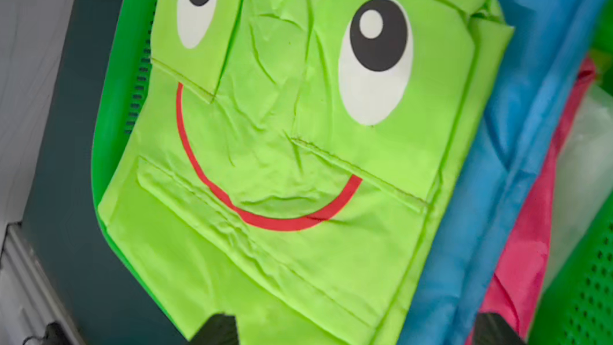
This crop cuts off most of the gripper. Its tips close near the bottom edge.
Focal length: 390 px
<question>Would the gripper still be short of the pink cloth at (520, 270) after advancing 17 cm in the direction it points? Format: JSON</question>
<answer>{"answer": false}</answer>
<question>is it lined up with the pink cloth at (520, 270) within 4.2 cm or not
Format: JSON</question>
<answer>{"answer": false}</answer>
